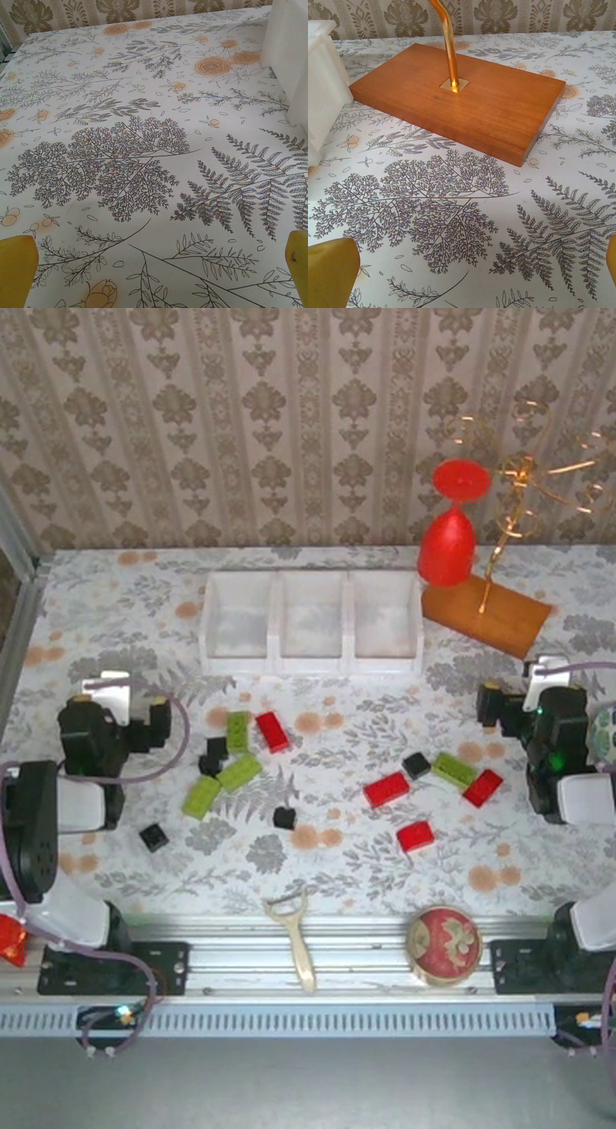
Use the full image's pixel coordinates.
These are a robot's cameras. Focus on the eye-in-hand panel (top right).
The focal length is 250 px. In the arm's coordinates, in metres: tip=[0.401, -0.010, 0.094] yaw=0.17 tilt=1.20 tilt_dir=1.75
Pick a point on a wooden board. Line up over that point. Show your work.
Wooden board: pixel (466, 96)
Spot straight below the gripper: (486, 302)
Gap right in the image ≈ -0.014 m
Gap up in the image ≈ 0.184 m
Image right, in the arm's axes = (cos(yaw), sin(yaw)) = (cos(0.17), sin(0.17)) = (0.986, 0.169)
Image up, in the arm's axes = (-sin(yaw), cos(yaw)) = (-0.169, 0.986)
Move = gap right × image right + gap up × image up = -0.014 × (0.986, 0.169) + 0.184 × (-0.169, 0.986) = (-0.045, 0.179) m
Goal = tip + move = (0.401, -0.010) + (-0.045, 0.179) = (0.356, 0.169) m
Distance to move = √((-0.045)² + 0.179²) = 0.185 m
Already lined up (within 0.02 m)? 0.185 ≥ 0.02, so no
